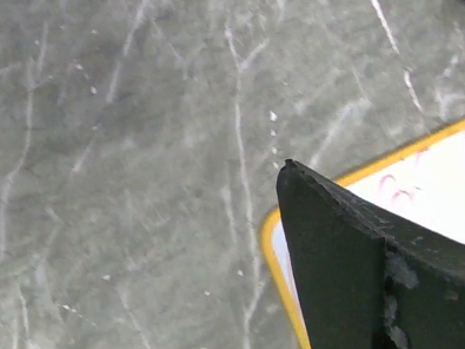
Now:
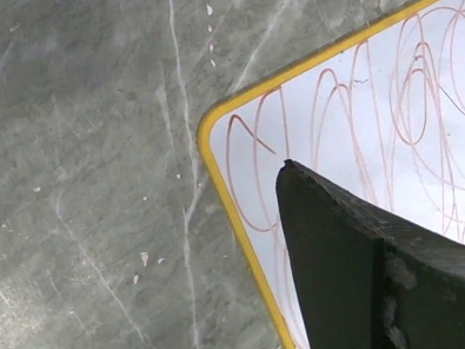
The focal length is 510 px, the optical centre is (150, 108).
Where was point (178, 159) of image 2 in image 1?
[240, 257]
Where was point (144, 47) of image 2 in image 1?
[211, 148]
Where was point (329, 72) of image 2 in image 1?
[390, 178]
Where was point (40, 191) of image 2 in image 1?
[109, 279]
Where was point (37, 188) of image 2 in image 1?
[106, 276]
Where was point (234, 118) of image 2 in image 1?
hidden
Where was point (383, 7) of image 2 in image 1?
[443, 117]
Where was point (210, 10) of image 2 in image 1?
[273, 115]
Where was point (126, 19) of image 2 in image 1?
[196, 122]
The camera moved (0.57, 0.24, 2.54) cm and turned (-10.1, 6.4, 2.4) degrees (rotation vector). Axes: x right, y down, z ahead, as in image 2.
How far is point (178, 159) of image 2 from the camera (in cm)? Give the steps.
Same point in image 1: (240, 257)
Lens distortion: small
Corrected for the turn = (240, 257) rotated by (10.1, -6.4, -2.4) degrees = (184, 159)
Shift in x = 184 - 178 = 6 px, too small to triangulate
Estimated depth: about 29.0 cm
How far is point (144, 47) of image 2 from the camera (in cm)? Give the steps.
Same point in image 1: (211, 148)
Lens distortion: small
Corrected for the turn = (211, 148) rotated by (10.1, -6.4, -2.4) degrees = (153, 56)
Shift in x = 153 - 144 = 9 px, too small to triangulate
Estimated depth: about 28.1 cm
